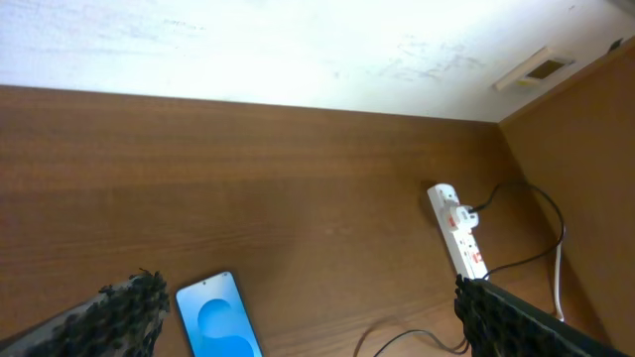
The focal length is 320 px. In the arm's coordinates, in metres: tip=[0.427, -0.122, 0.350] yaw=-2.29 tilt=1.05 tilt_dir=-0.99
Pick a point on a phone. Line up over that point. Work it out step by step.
Phone: at (221, 336)
Going straight down, the gripper lands at: (185, 346)
Gap right in the image ≈ 0.040 m
Gap up in the image ≈ 0.011 m
Image right, in the arm's axes = (cos(yaw), sin(yaw)) = (cos(-2.29), sin(-2.29)) = (-0.659, -0.752)
Image up, in the arm's axes = (-sin(yaw), cos(yaw)) = (0.752, -0.659)
Move = gap right × image right + gap up × image up = 0.040 × (-0.659, -0.752) + 0.011 × (0.752, -0.659) = (-0.018, -0.037) m
New position = tip + move = (0.427, -0.122) + (-0.018, -0.037) = (0.409, -0.159) m
Length of the move = √((-0.018)² + (-0.037)²) = 0.041 m
Already lined up (within 0.02 m)? 0.041 ≥ 0.02, so no
